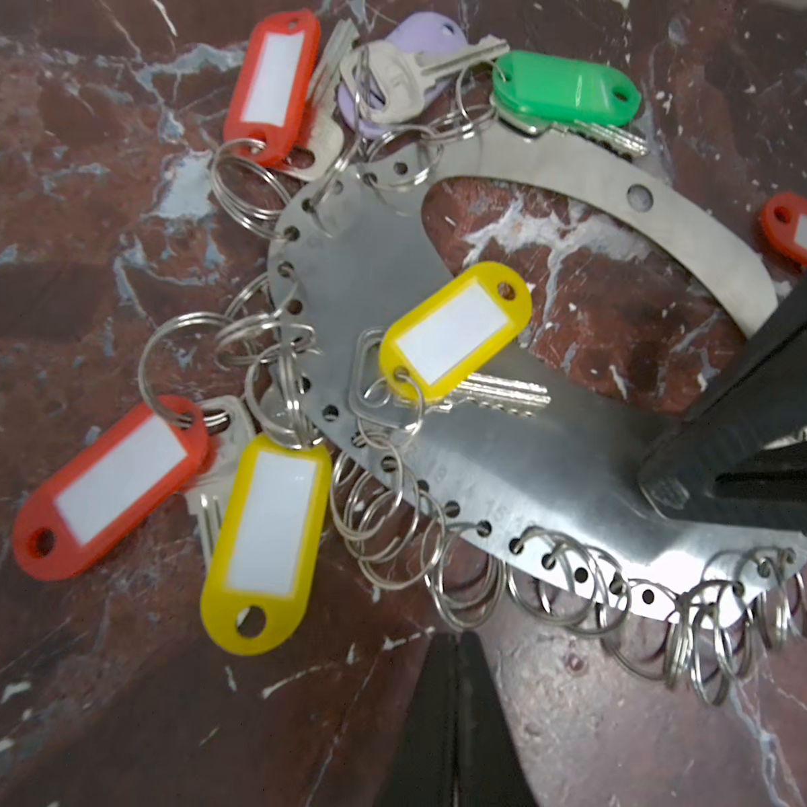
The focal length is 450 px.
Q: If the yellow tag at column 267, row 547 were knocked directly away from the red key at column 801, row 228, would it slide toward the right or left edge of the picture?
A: left
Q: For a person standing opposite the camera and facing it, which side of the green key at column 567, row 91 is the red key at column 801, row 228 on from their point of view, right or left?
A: left
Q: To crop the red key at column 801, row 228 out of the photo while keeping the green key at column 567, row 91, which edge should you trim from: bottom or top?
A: bottom
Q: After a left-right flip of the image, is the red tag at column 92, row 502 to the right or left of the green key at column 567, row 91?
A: right
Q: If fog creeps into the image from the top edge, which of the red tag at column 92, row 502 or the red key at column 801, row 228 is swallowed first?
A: the red key
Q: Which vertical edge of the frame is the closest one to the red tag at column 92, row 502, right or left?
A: left
